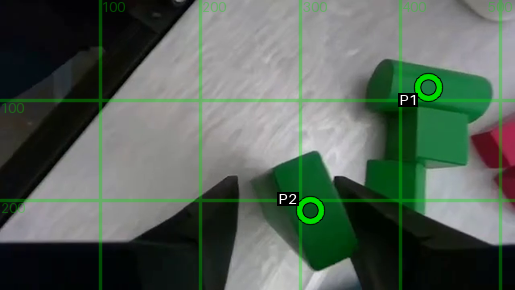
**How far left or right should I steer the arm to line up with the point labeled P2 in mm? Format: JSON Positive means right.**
{"right_mm": 3}

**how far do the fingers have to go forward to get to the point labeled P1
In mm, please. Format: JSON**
{"value_mm": 54}

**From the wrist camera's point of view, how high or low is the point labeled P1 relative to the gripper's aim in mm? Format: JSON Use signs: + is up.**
{"up_mm": 34}

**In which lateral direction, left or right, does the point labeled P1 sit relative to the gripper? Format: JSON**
{"value": "right"}

